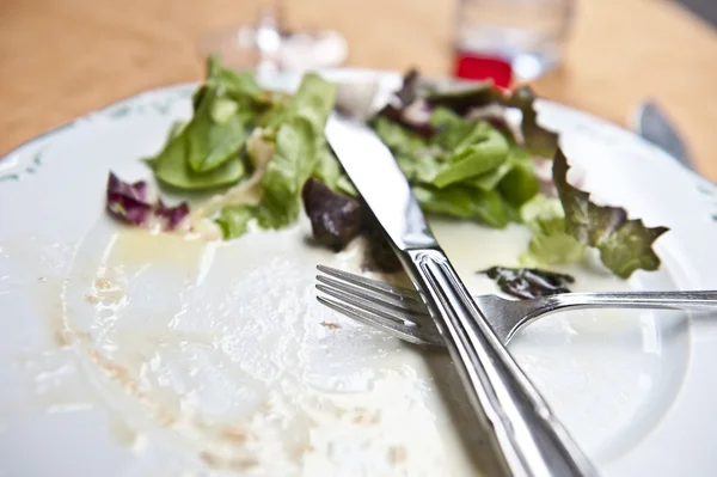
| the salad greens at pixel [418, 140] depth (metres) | 0.382 |
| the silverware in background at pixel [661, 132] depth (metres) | 0.429 |
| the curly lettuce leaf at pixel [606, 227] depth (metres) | 0.330 |
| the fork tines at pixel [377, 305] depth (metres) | 0.302 |
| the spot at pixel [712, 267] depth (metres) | 0.327 |
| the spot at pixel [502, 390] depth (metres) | 0.262 |
